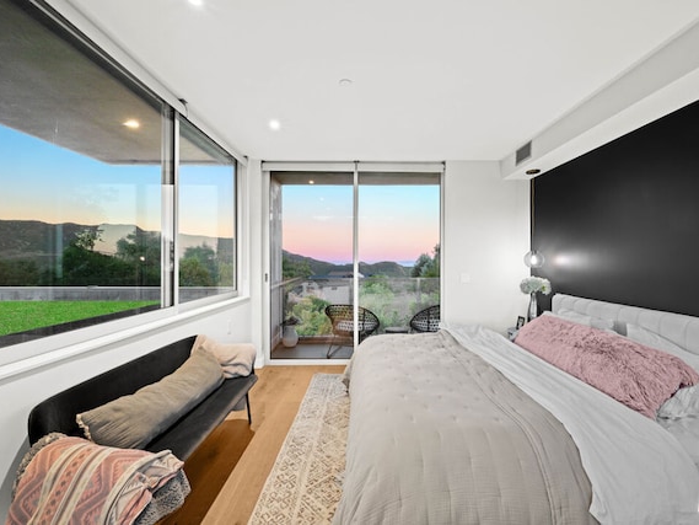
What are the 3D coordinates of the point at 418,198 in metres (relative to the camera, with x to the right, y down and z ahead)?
(0.97, -0.89, 4.41)

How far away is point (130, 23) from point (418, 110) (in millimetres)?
2011

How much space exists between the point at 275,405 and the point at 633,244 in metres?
3.42

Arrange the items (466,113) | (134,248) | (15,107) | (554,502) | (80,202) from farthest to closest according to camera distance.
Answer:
(466,113)
(134,248)
(80,202)
(15,107)
(554,502)

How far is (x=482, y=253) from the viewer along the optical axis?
4161 millimetres

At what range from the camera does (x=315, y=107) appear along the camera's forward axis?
2725 mm

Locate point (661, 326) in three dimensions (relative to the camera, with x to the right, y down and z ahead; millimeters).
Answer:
(2120, 433, 2063)

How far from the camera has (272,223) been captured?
447 cm

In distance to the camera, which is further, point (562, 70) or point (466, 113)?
point (466, 113)

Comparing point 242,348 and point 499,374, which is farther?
point 242,348

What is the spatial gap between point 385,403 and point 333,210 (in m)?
3.07

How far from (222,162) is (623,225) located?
4028 millimetres

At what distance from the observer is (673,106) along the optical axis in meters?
2.01

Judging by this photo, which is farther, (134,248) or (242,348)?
(242,348)

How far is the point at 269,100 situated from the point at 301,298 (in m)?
2.62

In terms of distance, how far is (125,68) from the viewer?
7.02 ft

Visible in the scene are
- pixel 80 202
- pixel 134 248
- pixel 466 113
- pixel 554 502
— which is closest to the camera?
pixel 554 502

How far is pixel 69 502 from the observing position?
4.15ft

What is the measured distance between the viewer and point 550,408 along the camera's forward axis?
158 centimetres

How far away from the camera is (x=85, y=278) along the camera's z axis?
191 centimetres

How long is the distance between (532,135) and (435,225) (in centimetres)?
157

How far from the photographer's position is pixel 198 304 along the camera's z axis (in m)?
3.15

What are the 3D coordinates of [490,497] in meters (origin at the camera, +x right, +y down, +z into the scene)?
(0.56, 0.92, 1.23)
